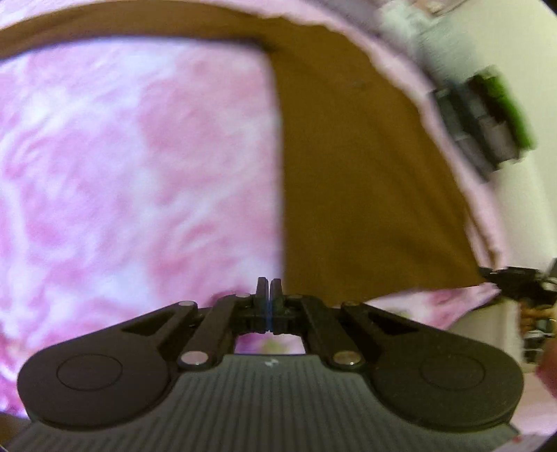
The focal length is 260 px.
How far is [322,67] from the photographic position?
13.29 inches

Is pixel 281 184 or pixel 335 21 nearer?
pixel 281 184

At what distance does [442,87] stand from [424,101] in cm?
20.6

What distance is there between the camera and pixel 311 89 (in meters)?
0.30

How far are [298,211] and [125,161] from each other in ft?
0.49

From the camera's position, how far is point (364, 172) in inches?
11.55

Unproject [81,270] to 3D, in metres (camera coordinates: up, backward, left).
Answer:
(-0.026, -0.126, 0.122)

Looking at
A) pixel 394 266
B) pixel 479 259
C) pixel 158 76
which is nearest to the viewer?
pixel 158 76

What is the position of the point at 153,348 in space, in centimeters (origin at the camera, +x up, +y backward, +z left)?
(-3.4, -6.2, 3.5)

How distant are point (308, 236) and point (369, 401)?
178 millimetres

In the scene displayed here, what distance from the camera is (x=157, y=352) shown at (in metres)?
0.06

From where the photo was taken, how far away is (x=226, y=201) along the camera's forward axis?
196mm

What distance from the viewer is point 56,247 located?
12.0 centimetres

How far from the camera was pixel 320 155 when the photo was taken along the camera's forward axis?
267 millimetres

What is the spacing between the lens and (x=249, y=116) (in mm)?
237

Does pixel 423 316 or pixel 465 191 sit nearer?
pixel 423 316

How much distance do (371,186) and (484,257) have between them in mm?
484

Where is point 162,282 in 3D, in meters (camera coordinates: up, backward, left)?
(-0.034, -0.153, 0.074)

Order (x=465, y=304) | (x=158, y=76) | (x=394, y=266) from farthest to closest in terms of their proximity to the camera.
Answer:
(x=465, y=304)
(x=394, y=266)
(x=158, y=76)

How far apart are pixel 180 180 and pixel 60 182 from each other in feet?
0.31

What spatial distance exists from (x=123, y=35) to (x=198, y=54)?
95mm

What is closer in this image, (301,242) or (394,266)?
(301,242)

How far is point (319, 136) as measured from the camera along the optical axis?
0.28 meters
